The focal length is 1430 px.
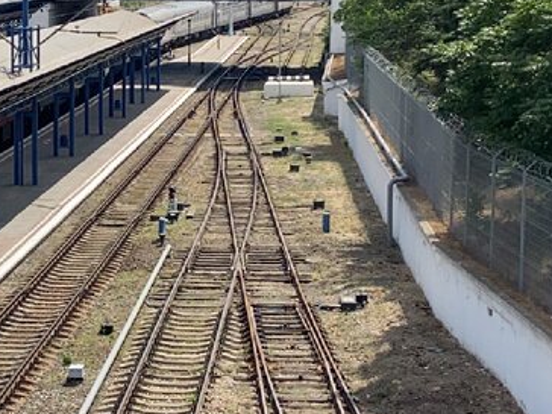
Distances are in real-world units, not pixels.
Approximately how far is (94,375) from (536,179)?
6718mm

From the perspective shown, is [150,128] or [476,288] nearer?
[476,288]

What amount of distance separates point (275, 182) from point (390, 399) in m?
21.1

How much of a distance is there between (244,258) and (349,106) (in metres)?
21.7

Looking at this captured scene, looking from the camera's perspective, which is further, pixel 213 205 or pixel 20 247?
pixel 213 205

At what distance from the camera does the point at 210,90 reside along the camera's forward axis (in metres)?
68.0

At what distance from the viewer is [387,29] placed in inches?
1720

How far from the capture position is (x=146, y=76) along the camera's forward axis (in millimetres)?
65156

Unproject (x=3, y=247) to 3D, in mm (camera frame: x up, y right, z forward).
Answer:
(-858, -5702, 29680)

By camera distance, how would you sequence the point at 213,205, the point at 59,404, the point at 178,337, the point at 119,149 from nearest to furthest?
the point at 59,404
the point at 178,337
the point at 213,205
the point at 119,149

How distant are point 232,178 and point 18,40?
23.8 ft

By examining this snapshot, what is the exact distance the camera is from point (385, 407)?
18797 mm

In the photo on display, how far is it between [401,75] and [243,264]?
13.3 metres

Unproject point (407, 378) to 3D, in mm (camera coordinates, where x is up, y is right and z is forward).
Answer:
(-2411, 1838, 20253)

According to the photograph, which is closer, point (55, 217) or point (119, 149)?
point (55, 217)

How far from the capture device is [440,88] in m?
30.0

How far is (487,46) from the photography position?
2258cm

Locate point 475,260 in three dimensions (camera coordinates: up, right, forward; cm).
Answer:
(-85, 318, 2307)

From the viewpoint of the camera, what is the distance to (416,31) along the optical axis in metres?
38.5

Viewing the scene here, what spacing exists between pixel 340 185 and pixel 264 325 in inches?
666

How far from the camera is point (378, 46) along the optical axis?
45.7 m

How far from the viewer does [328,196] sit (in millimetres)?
37796

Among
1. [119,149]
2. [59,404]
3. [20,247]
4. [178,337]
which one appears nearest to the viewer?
[59,404]
